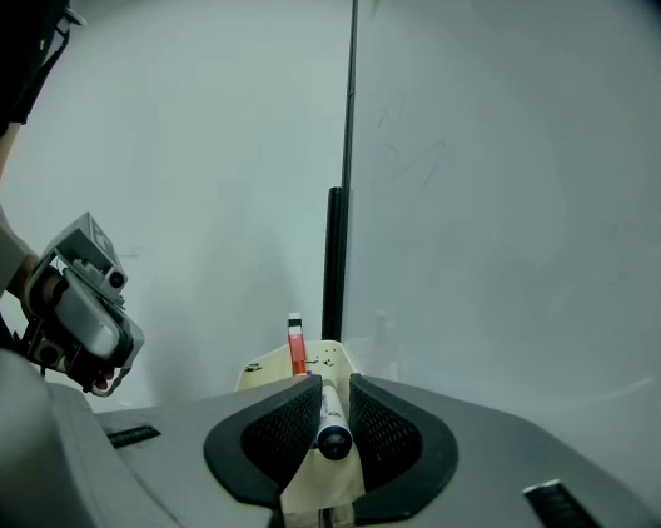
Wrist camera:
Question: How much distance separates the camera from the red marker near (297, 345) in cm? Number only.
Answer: 16.1

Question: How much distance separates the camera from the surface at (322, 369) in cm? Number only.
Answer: 18.4

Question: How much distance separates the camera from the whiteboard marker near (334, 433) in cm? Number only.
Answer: 7.5

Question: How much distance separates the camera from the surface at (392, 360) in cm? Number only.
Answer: 8.6

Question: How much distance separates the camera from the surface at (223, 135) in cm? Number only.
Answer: 53.4

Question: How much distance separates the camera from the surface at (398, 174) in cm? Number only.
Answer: 9.0

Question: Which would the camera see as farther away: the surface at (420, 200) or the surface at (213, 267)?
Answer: surface at (213, 267)

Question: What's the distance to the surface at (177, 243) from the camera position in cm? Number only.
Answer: 52.2

